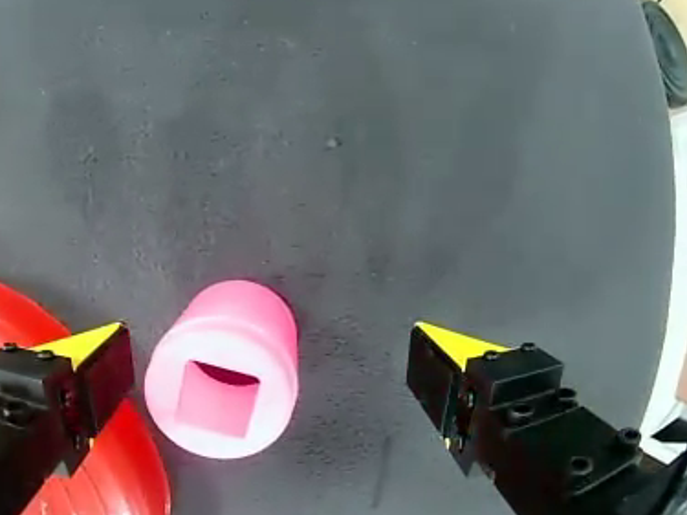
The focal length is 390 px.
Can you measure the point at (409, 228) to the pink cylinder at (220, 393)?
Roughly 0.084 meters.
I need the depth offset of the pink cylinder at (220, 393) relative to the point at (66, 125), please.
Roughly -0.033 meters.
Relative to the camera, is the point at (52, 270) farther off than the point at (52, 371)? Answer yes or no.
Yes.
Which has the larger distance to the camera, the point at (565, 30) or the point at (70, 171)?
The point at (565, 30).
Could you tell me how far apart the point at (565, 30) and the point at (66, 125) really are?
Roughly 0.226 meters.
